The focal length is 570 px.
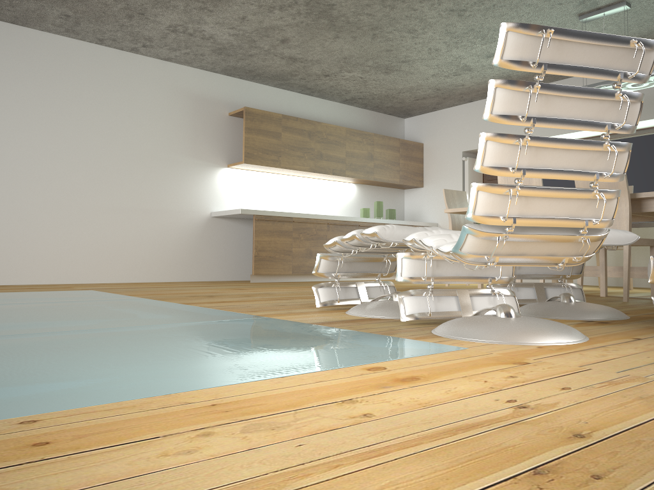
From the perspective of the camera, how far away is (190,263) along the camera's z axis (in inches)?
251

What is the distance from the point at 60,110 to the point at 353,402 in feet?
17.8

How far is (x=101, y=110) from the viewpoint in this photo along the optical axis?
5820mm

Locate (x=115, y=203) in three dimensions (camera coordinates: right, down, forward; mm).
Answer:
(-2191, -251, 5877)

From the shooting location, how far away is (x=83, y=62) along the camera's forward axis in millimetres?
5726

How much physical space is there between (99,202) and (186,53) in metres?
1.82

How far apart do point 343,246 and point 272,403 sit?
1.83 meters

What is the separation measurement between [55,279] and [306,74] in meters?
3.54

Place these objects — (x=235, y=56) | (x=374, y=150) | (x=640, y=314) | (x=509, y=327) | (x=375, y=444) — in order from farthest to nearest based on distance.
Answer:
1. (x=374, y=150)
2. (x=235, y=56)
3. (x=640, y=314)
4. (x=509, y=327)
5. (x=375, y=444)

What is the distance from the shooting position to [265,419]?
37.5 inches

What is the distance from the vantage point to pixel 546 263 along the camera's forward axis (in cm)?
198

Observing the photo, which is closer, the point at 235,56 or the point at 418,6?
the point at 418,6

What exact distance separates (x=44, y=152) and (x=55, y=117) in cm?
37

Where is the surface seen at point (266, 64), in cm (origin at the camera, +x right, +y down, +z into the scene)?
(-68, -184, 637)

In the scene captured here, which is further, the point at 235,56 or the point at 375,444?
the point at 235,56

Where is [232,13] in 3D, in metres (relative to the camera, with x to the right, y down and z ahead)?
(-0.84, -1.91, 5.04)

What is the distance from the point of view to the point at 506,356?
1.59m

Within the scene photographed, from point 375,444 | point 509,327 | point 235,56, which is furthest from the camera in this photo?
point 235,56

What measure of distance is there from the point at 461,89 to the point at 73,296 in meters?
5.32

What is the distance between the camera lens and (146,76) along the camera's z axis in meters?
6.14

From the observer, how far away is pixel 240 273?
6.79m

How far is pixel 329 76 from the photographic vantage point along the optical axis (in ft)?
22.2
